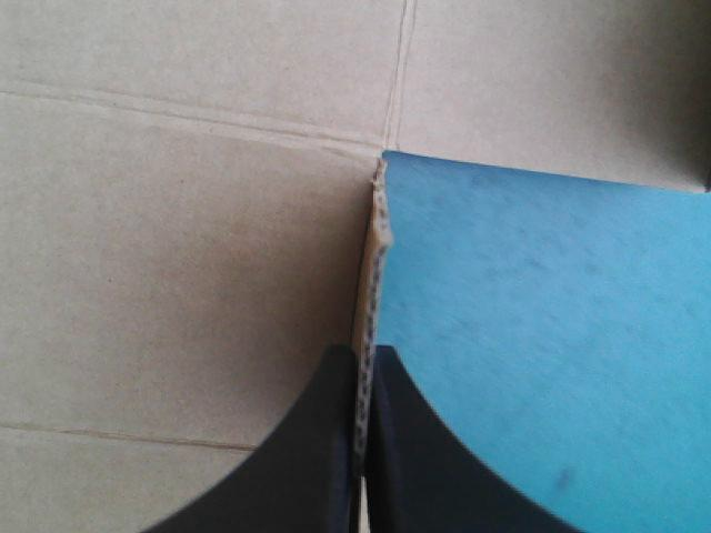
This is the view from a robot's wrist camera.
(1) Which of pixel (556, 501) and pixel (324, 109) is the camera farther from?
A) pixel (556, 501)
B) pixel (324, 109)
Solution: A
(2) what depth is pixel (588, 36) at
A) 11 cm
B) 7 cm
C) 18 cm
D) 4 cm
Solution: C
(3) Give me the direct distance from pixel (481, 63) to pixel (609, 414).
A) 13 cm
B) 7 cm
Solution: A
